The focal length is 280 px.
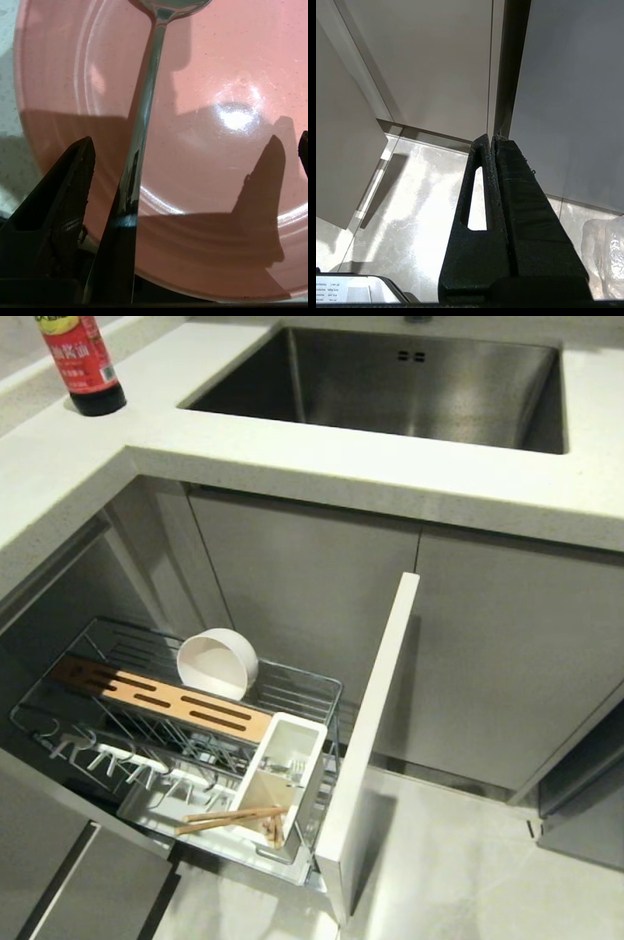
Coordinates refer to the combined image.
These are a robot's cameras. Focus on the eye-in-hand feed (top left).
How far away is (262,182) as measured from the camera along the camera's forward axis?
0.13m

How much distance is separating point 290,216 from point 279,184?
1.7 centimetres

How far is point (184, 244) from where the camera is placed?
0.12 metres

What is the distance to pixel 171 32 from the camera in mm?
128

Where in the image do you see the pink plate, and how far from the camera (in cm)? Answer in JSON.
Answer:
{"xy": [261, 128], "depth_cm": 13.0}

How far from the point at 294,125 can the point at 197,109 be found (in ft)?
0.16

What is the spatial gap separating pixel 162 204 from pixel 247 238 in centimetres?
4.4

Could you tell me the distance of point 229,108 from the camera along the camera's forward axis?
0.13 m

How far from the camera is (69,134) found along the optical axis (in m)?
0.12

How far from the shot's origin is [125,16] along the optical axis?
5.03 inches

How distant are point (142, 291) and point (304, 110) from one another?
11.5 centimetres

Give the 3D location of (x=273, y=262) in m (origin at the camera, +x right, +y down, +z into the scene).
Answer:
(0.054, 0.049, 0.123)

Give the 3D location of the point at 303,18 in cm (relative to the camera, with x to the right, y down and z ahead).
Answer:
(7.0, -6.3, 12.6)

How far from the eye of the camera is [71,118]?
0.13m

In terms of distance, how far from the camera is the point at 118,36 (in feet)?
0.42
